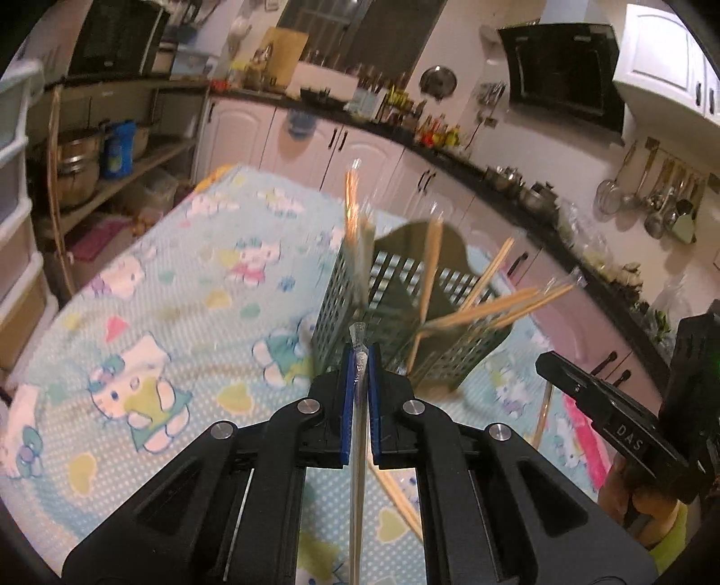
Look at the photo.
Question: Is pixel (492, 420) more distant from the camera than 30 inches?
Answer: No

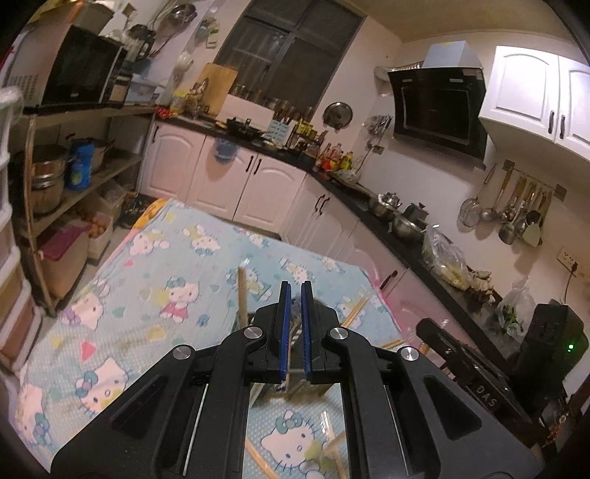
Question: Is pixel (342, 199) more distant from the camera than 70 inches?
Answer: No

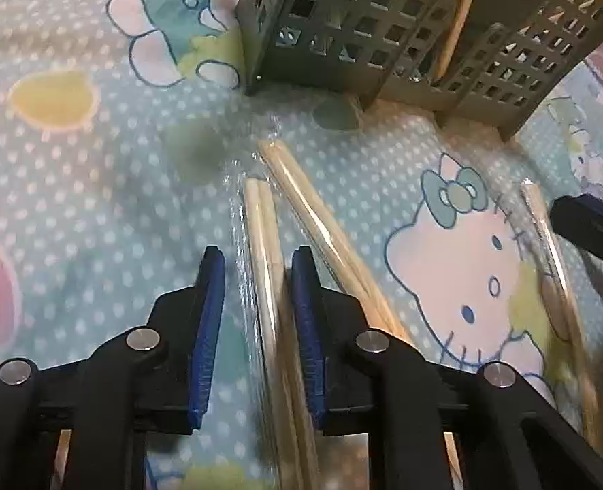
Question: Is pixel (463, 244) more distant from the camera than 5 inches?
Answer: Yes

